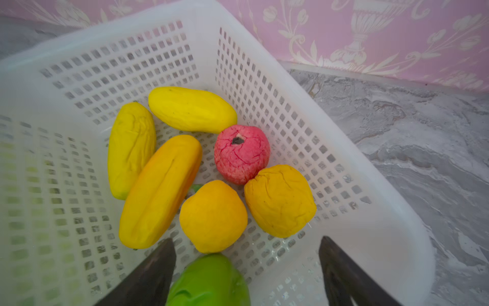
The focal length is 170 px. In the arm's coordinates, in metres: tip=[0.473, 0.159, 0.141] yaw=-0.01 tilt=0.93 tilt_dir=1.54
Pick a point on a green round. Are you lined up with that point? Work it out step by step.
Green round: pixel (209, 281)
Spot straight below the gripper: (241, 243)
Error right in the picture ≈ -0.026 m
Error up in the picture ≈ -0.023 m
Picture right, in the arm's axes = (cos(yaw), sin(yaw)) = (cos(-0.01), sin(-0.01)) = (1.000, -0.010)
Picture up, in the arm's axes = (-sin(yaw), cos(yaw)) = (0.010, 1.000)
Move = error right * picture right + error up * picture up = -0.026 * (1.000, -0.010) + (-0.023) * (0.010, 1.000) = (-0.026, -0.023) m
New position = tip + move = (0.473, 0.159) + (-0.026, -0.023) = (0.447, 0.136) m
Distance to move = sqrt((-0.026)^2 + (-0.023)^2) = 0.035 m
Lined up (within 0.02 m)? 0.035 >= 0.02, so no
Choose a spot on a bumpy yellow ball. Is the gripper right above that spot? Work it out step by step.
Bumpy yellow ball: pixel (280, 199)
Spot straight below the gripper: (241, 243)
Error right in the picture ≈ 0.037 m
Error up in the picture ≈ 0.035 m
Picture right, in the arm's axes = (cos(yaw), sin(yaw)) = (cos(-0.01), sin(-0.01)) = (1.000, -0.010)
Picture up, in the arm's axes = (-sin(yaw), cos(yaw)) = (0.010, 1.000)
Move = error right * picture right + error up * picture up = 0.037 * (1.000, -0.010) + 0.035 * (0.010, 1.000) = (0.037, 0.035) m
New position = tip + move = (0.473, 0.159) + (0.037, 0.035) = (0.510, 0.194) m
Distance to move = sqrt(0.037^2 + 0.035^2) = 0.051 m
Lined up (within 0.02 m)? 0.051 >= 0.02, so no
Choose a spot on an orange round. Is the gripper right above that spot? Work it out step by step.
Orange round: pixel (213, 216)
Spot straight below the gripper: (241, 243)
Error right in the picture ≈ -0.026 m
Error up in the picture ≈ 0.023 m
Picture right, in the arm's axes = (cos(yaw), sin(yaw)) = (cos(-0.01), sin(-0.01)) = (1.000, -0.010)
Picture up, in the arm's axes = (-sin(yaw), cos(yaw)) = (0.010, 1.000)
Move = error right * picture right + error up * picture up = -0.026 * (1.000, -0.010) + 0.023 * (0.010, 1.000) = (-0.026, 0.023) m
New position = tip + move = (0.473, 0.159) + (-0.026, 0.023) = (0.447, 0.182) m
Distance to move = sqrt((-0.026)^2 + 0.023^2) = 0.035 m
Lined up (within 0.02 m)? 0.035 >= 0.02, so no
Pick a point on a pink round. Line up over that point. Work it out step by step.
Pink round: pixel (242, 154)
Spot straight below the gripper: (241, 243)
Error right in the picture ≈ 0.001 m
Error up in the picture ≈ 0.079 m
Picture right, in the arm's axes = (cos(yaw), sin(yaw)) = (cos(-0.01), sin(-0.01)) = (1.000, -0.010)
Picture up, in the arm's axes = (-sin(yaw), cos(yaw)) = (0.010, 1.000)
Move = error right * picture right + error up * picture up = 0.001 * (1.000, -0.010) + 0.079 * (0.010, 1.000) = (0.002, 0.079) m
New position = tip + move = (0.473, 0.159) + (0.002, 0.079) = (0.475, 0.238) m
Distance to move = sqrt(0.002^2 + 0.079^2) = 0.079 m
Lined up before moving (within 0.02 m)? 0.079 >= 0.02, so no
